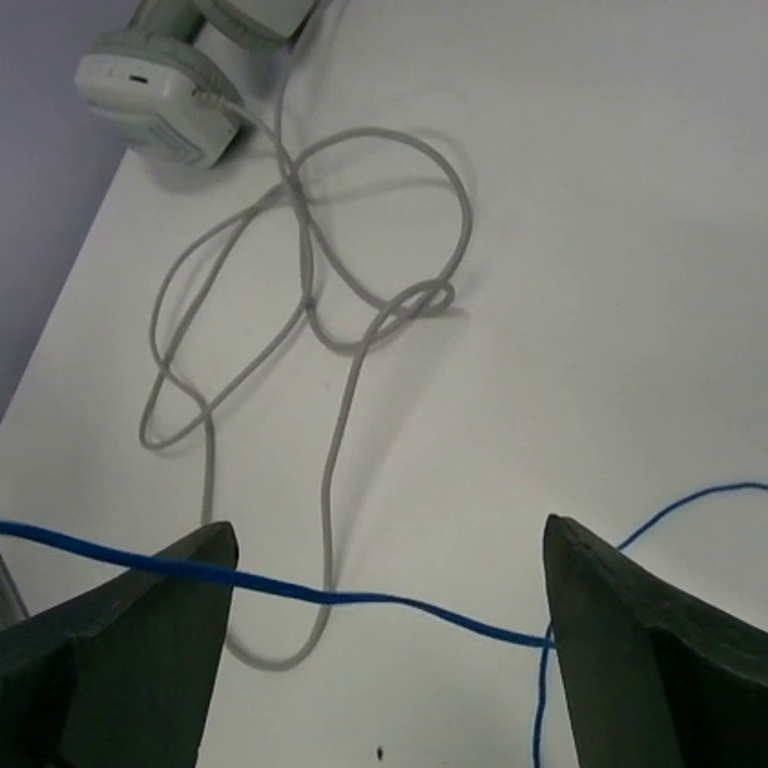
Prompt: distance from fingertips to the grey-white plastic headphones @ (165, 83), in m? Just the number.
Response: 0.38

